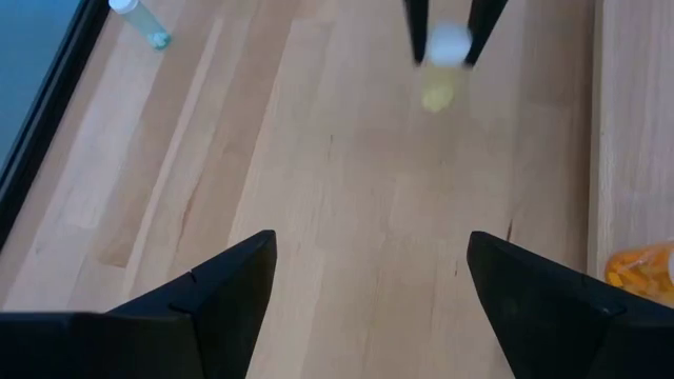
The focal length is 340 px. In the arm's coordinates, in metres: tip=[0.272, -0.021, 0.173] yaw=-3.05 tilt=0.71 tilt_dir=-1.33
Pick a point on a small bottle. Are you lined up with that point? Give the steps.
Small bottle: at (137, 16)
Where the gripper would land if lowered vertically: (380, 291)
Offset right in the image ≈ -0.235 m
Offset up in the image ≈ 0.269 m
Image right, in the arm's axes = (cos(yaw), sin(yaw)) = (cos(-3.05), sin(-3.05)) = (-0.996, -0.091)
Image up, in the arm's axes = (-sin(yaw), cos(yaw)) = (0.091, -0.996)
Move = offset right · image right + offset up · image up = -0.235 · (-0.996, -0.091) + 0.269 · (0.091, -0.996) = (0.259, -0.247) m
Target = tip + move = (0.272, -0.021) + (0.259, -0.247) = (0.531, -0.268) m
Distance to move = √(0.259² + (-0.247)²) = 0.358 m
Lined up (within 0.02 m)? 0.358 ≥ 0.02, so no
